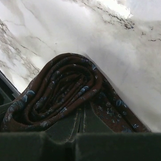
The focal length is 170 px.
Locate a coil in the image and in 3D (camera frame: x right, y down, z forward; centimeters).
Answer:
(58, 90), at (-1.6, 0.7, 13.2)

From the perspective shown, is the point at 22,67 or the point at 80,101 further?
the point at 22,67

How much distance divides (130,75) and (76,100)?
1.78 inches

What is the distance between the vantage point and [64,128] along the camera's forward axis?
3.36 inches

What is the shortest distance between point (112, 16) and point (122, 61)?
0.034 metres

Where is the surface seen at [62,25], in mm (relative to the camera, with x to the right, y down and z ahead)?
(-16, -48, 154)

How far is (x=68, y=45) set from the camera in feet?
0.521

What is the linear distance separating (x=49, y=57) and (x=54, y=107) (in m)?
0.080

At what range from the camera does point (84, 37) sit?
0.144m

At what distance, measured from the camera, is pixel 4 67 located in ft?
0.819

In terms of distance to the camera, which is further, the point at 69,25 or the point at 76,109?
the point at 69,25

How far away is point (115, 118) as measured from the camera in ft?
0.472

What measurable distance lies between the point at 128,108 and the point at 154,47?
56 millimetres

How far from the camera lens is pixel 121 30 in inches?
4.81

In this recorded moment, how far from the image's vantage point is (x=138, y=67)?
12.5 centimetres

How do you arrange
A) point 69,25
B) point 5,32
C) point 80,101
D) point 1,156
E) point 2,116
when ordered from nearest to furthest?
point 1,156
point 2,116
point 80,101
point 69,25
point 5,32

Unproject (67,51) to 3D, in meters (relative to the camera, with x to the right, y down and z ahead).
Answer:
(-0.012, -0.027, 0.162)

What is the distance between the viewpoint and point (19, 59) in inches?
8.57
